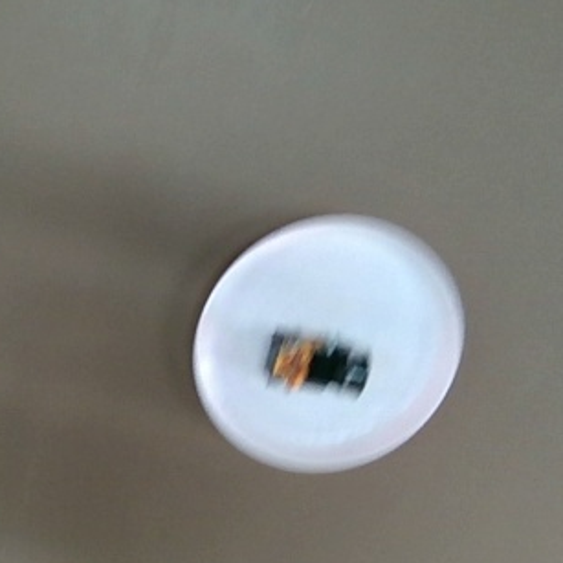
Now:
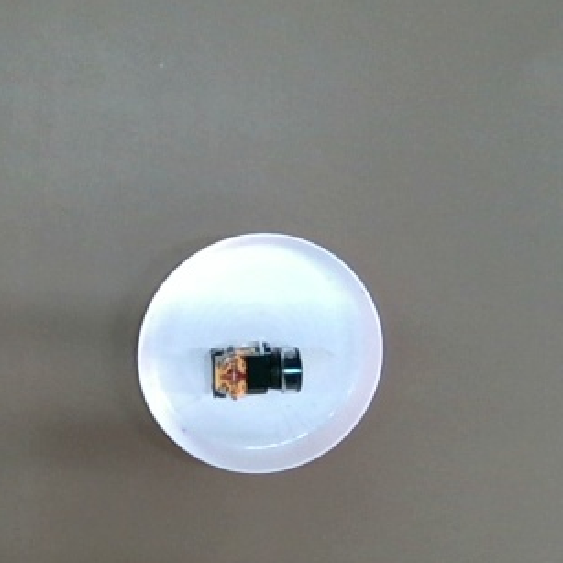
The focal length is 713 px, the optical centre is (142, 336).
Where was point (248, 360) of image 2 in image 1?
[314, 356]
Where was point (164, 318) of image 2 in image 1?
[235, 288]
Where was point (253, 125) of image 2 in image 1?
[388, 99]
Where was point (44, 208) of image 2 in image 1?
[134, 138]
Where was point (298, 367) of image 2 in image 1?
[364, 373]
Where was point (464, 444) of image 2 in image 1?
[503, 480]
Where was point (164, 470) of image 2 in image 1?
[192, 440]
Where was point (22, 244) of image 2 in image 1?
[100, 173]
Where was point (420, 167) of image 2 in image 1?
[552, 188]
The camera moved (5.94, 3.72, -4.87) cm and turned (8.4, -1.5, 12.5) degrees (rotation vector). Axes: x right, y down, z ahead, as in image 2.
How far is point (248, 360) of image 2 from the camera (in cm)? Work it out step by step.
In image 1: (314, 356)
Lens distortion: small
Corrected for the turn = (314, 356) rotated by (-8.4, 1.5, -12.5) degrees = (348, 421)
Disparity in x = 348 − 248 = 100 px
Pixels from centre = 348 − 142 = 206 px
Depth = (focal length × move right − pixels from centre × move ahead) / disparity = (713 × 5.94 − 206 × (-4.87)) / 100 = (4235.22 − (-1003.22)) / 100 = 5238.44 / 100 = 52.4 cm
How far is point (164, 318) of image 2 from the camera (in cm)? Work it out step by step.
In image 1: (235, 288)
Lens distortion: small
Corrected for the turn = (235, 288) rotated by (-8.4, 1.5, -12.5) degrees = (253, 371)
Disparity in x = 253 − 164 = 89 px
Pixels from centre = 253 − 142 = 111 px
Depth = (focal length × move right − pixels from centre × move ahead) / disparity = (713 × 5.94 − 111 × (-4.87)) / 89 = (4235.22 − (-540.57)) / 89 = 4775.79 / 89 = 53.7 cm
